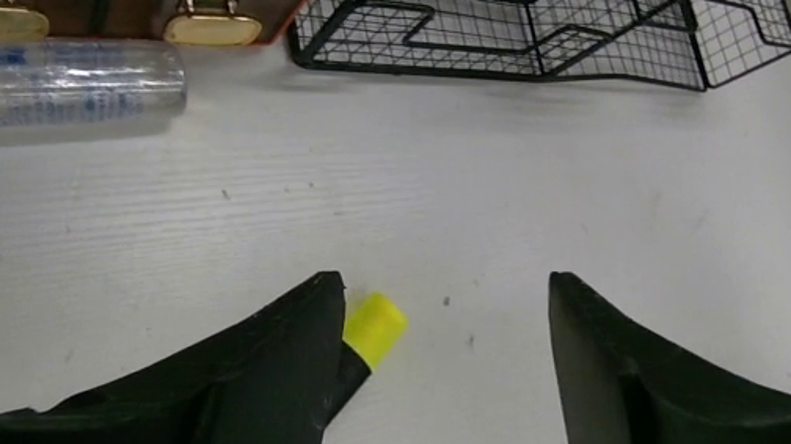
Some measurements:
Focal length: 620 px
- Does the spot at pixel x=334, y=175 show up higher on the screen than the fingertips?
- Yes.
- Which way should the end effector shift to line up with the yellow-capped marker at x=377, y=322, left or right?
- Pretty sure it's left.
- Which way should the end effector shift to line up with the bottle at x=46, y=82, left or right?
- Pretty sure it's left.
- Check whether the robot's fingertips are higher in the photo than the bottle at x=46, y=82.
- No.
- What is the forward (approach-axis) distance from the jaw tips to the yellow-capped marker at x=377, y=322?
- Looks like 6.8 centimeters.
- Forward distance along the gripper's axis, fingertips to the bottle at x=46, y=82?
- Approx. 10.4 centimeters.
